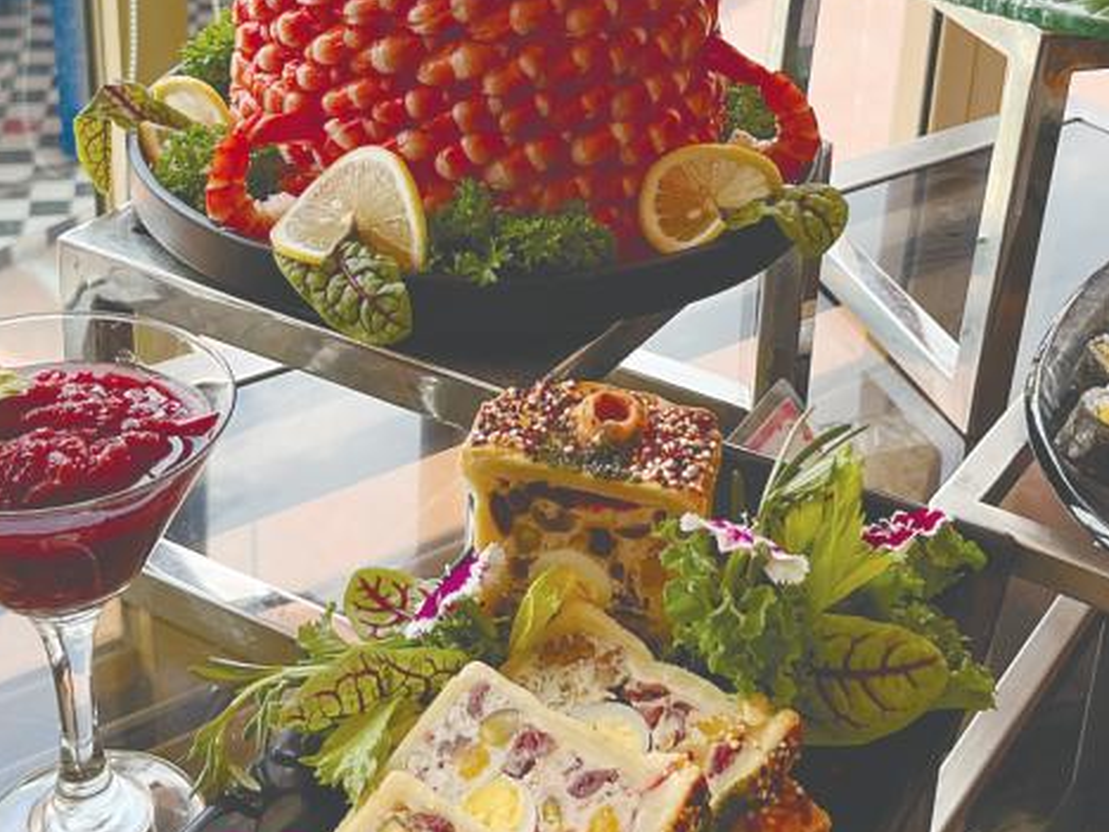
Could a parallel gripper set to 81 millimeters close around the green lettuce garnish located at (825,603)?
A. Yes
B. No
B
